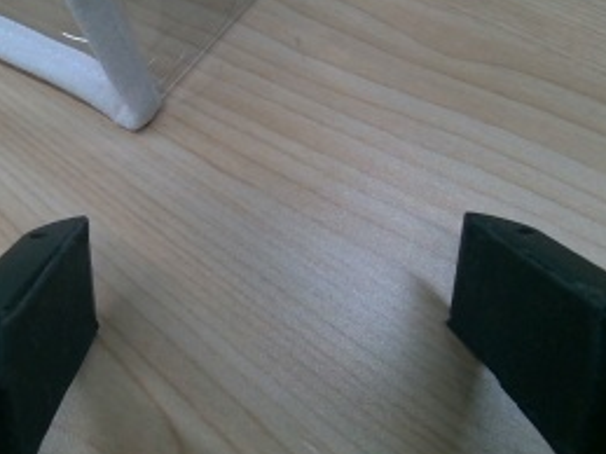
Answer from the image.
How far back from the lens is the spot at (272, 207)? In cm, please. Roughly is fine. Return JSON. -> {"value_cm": 12}
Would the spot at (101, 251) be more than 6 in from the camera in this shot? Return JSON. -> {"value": false}
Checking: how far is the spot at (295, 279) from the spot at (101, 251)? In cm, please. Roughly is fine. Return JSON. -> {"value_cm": 4}
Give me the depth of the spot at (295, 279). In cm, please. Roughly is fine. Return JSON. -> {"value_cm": 11}
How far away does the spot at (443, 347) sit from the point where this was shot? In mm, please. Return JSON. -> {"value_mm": 106}
